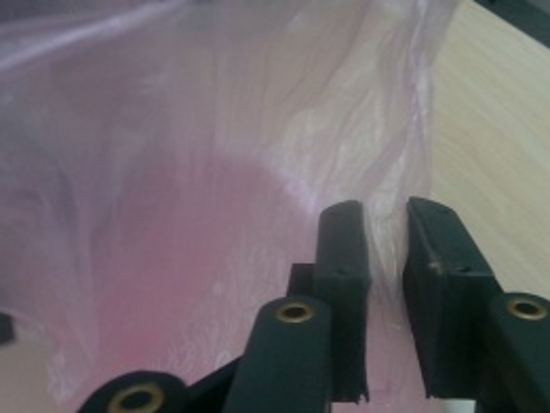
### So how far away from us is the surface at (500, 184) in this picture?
30.8 centimetres

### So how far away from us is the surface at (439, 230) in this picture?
9.0 centimetres

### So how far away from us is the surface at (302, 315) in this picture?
7.3 centimetres

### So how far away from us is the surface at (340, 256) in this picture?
8.4 centimetres

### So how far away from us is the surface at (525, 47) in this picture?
39.4 centimetres

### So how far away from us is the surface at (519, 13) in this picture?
142.9 centimetres

